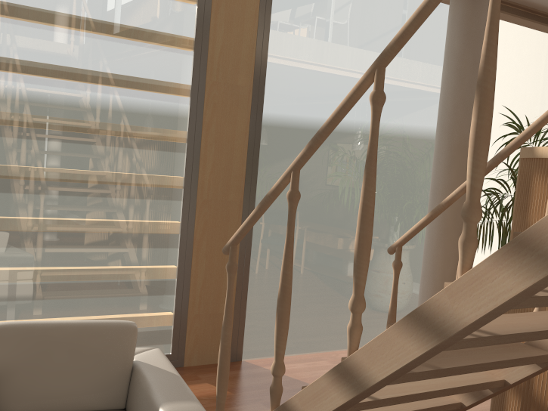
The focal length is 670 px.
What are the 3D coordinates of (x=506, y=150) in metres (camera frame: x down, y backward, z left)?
(-0.23, -2.74, -0.96)

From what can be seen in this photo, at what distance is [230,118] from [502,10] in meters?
1.87

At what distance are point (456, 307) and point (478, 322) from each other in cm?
7

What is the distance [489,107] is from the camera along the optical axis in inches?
66.1

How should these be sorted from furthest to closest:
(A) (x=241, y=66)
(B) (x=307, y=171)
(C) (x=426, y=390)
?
(B) (x=307, y=171)
(A) (x=241, y=66)
(C) (x=426, y=390)

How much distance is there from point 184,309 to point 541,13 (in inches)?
115

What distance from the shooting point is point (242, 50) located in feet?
15.2

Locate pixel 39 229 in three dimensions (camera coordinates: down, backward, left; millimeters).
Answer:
(143, -4044, 1397)

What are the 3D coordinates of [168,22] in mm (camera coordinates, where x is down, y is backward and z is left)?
(-1171, -4334, 670)

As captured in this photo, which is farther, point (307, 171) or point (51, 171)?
point (307, 171)

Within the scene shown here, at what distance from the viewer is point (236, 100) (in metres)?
4.64

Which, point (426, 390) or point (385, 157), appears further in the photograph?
point (385, 157)

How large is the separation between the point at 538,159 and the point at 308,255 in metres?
2.43

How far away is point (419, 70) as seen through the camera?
5498 millimetres

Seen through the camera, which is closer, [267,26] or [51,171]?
[51,171]

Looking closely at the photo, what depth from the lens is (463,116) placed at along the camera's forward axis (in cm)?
334

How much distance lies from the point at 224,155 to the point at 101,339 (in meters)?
2.09

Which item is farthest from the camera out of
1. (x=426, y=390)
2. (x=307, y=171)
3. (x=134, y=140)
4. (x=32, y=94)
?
(x=307, y=171)

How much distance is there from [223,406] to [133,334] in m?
0.49

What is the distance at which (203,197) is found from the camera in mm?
4584

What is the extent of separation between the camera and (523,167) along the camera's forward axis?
3.11m

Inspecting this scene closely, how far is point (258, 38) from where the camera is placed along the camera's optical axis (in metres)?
4.68

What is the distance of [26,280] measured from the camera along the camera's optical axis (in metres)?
4.04
